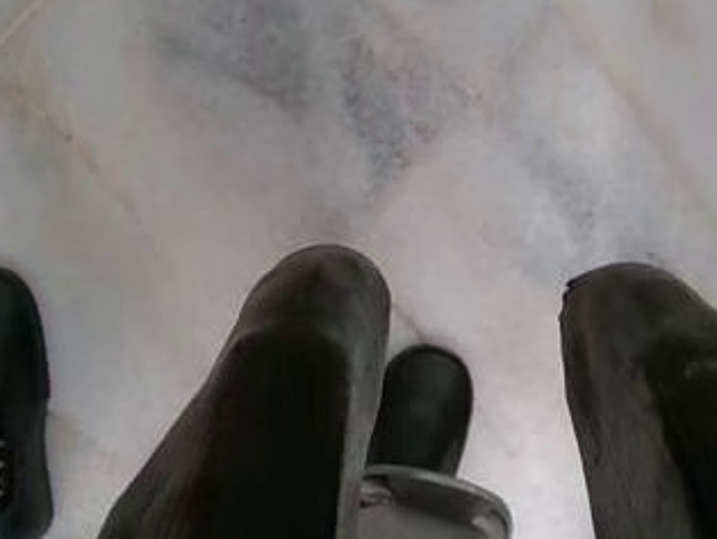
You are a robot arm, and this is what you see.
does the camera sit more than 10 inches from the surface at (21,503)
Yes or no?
Yes
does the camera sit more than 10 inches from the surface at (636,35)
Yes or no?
Yes
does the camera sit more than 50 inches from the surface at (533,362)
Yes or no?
No
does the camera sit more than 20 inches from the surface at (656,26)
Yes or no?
Yes
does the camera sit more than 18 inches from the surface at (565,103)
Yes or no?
Yes
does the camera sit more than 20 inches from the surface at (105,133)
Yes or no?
Yes
